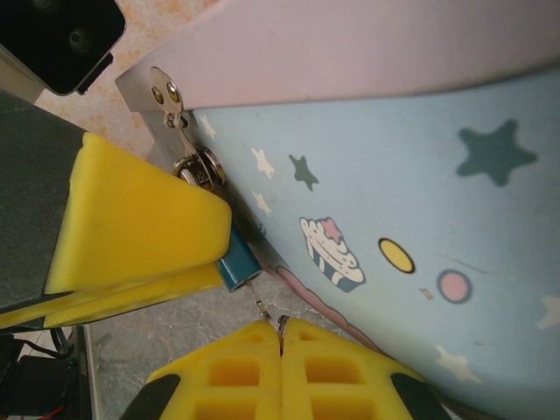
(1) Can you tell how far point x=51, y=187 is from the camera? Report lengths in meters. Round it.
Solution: 0.07m
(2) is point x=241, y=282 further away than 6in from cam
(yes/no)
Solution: no
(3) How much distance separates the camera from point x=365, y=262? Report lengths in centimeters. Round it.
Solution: 6cm
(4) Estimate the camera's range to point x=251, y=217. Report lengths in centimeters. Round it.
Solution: 9cm
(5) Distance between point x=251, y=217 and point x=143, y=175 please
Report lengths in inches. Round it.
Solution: 1in
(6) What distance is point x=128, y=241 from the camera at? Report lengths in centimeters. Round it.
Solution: 7cm
